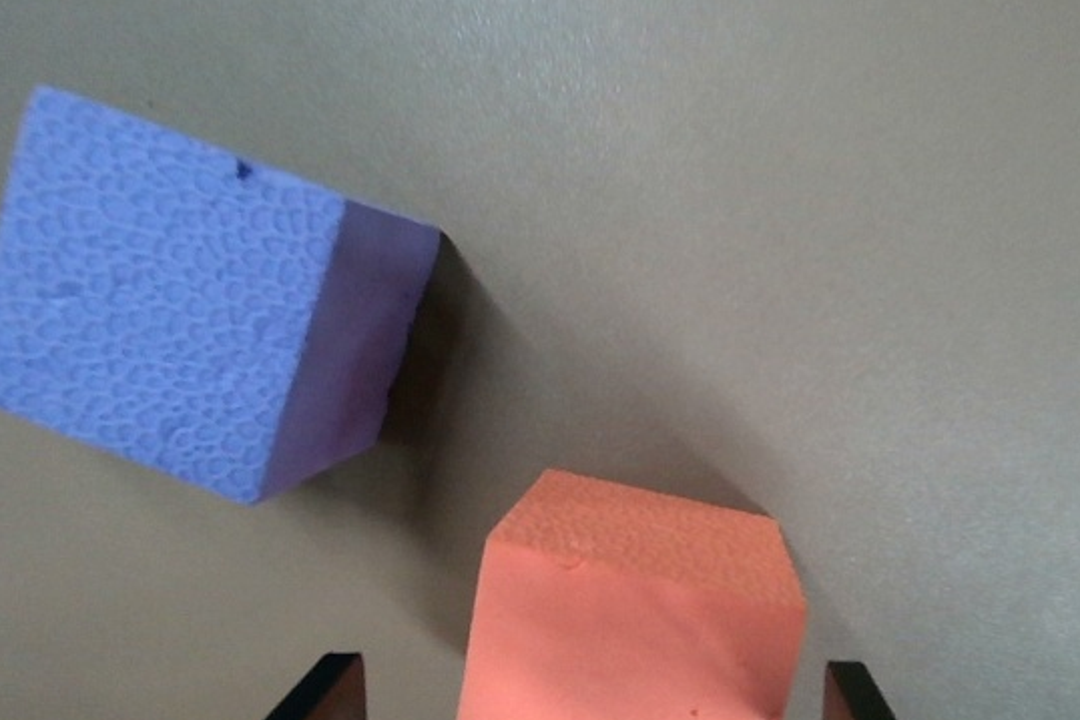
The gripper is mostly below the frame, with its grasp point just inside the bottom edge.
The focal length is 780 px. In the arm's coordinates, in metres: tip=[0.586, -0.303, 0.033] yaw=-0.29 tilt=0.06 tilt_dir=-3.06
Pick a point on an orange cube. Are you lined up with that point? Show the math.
Orange cube: pixel (621, 696)
Where the gripper would land: (595, 699)
Gap right in the image ≈ 0.007 m
Gap up in the image ≈ 0.011 m
Image right, in the arm's axes = (cos(yaw), sin(yaw)) = (cos(-0.29), sin(-0.29)) = (0.958, -0.286)
Image up, in the arm's axes = (-sin(yaw), cos(yaw)) = (0.286, 0.958)
Move = gap right · image right + gap up · image up = 0.007 · (0.958, -0.286) + 0.011 · (0.286, 0.958) = (0.010, 0.009) m
Target = tip + move = (0.586, -0.303) + (0.010, 0.009) = (0.596, -0.294) m
Length of the move = √(0.010² + 0.009²) = 0.013 m
Lined up (within 0.02 m)? 0.013 < 0.02, so yes
